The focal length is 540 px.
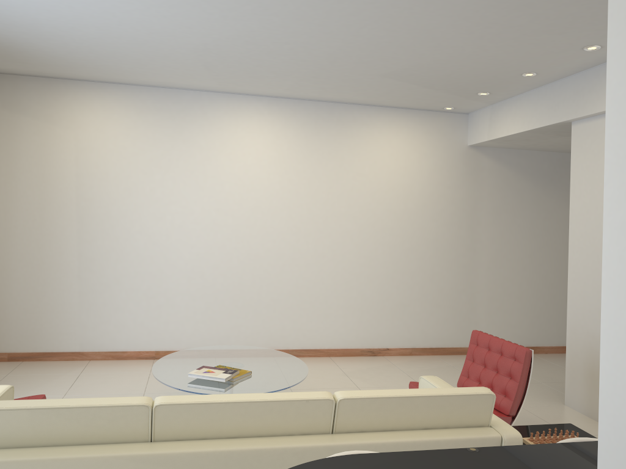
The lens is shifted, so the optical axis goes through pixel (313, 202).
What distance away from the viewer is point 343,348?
6778mm

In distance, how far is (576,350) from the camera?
16.8 ft

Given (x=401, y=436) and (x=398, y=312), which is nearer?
(x=401, y=436)

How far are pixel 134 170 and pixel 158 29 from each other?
2307mm

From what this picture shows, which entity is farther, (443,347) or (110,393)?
(443,347)

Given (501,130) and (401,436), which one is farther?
(501,130)

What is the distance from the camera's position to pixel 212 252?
6.46 meters

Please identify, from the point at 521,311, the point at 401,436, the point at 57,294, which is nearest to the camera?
the point at 401,436

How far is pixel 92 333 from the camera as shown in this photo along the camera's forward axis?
20.2 feet

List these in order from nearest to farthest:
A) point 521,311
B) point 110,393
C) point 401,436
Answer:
point 401,436, point 110,393, point 521,311

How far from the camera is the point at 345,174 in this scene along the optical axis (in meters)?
6.83

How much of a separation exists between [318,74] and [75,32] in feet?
7.54

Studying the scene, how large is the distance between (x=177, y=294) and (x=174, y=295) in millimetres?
35

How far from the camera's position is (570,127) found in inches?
221

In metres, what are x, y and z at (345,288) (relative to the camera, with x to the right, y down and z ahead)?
(0.41, 1.08, 6.80)

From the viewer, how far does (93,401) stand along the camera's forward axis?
2.21m

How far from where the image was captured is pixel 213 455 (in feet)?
7.30

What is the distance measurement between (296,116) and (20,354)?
4.16 meters

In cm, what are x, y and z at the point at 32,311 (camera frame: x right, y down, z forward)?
(-313, 121, 603)

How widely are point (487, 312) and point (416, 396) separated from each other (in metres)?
5.12

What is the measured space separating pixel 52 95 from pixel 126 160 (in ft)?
3.53

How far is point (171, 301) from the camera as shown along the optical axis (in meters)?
6.35

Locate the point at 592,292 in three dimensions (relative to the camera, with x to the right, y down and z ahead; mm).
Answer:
(2554, 821, 4953)
